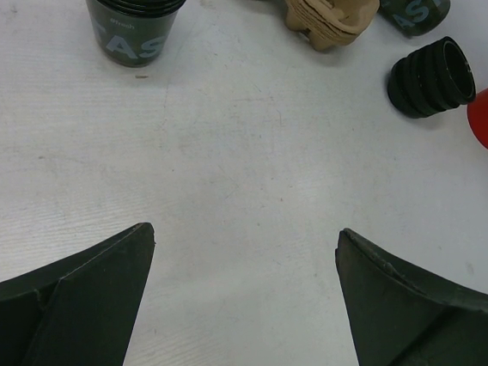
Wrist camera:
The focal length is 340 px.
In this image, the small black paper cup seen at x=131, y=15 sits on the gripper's left.
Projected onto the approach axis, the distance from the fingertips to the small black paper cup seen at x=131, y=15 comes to 18 centimeters.
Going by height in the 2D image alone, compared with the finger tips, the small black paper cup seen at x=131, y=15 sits higher.
